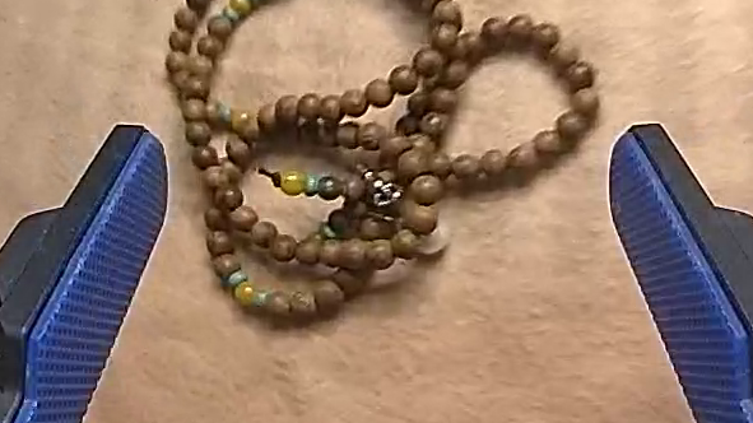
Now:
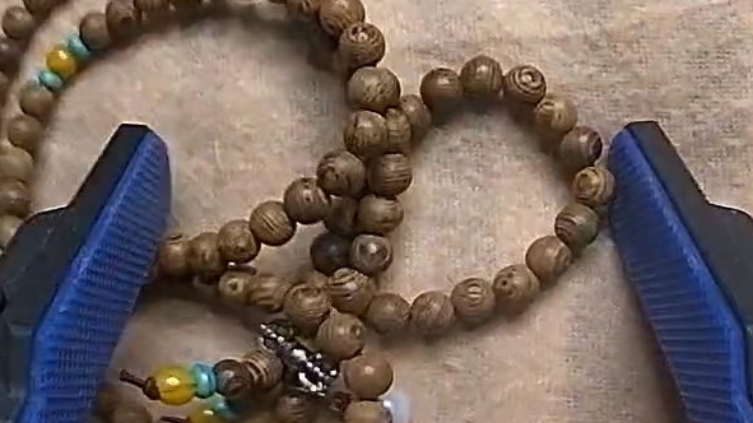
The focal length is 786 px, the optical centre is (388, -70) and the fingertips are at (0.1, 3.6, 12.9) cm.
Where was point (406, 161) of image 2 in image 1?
[464, 68]
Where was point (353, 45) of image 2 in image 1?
out of view
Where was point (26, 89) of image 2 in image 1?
[212, 21]
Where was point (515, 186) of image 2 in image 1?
[530, 90]
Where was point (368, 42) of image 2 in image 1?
out of view
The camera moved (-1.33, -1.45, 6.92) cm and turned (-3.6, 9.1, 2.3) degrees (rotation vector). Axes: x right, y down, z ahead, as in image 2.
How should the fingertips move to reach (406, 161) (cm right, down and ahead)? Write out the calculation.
Same point in image 1: (464, 68)
Lens distortion: small
Without the rotation = (464, 68) rotated by (3.6, -9.1, -2.3) degrees = (343, 17)
Disparity in y = 17 - 161 = -144 px
Pixels from centre = 17 - (-70) = 87 px
Depth = (focal length × move down - pixels from centre × move ahead) / disparity = (786 × (-1.45) - 87 × 6.92) / (-144) = (-1139.7 - 602.04) / (-144) = -1741.74 / (-144) = 12.1 cm
Right of the camera = (x - centre x) × depth / focal length = (406 - 388) × 12.1 / 786 = 0.3 cm
Down from the camera = (y - centre y) × depth / focal length = (161 - (-70)) × 12.1 / 786 = 3.6 cm
Offset = (right, down, depth) - fingertips = (0.3, 3.6, 12.1) - (0.1, 3.6, 12.9) = (0.2, 0.0, -0.8) cm
Between the fingers? yes
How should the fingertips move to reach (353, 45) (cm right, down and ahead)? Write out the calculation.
Same point in image 1: out of view, so can't triangulate
Depth ≈ 11.4 cm
Right of the camera = (x - centre x) × depth / focal length = (353 - 388) × 11.4 / 786 = -0.5 cm
Down from the camera = (y - centre y) × depth / focal length = (45 - (-70)) × 11.4 / 786 = 1.7 cm
Offset = (right, down, depth) - fingertips = (-0.5, 1.7, 11.4) - (0.1, 3.6, 12.9) = (-0.6, -1.9, -1.5) cm
Between the fingers? no
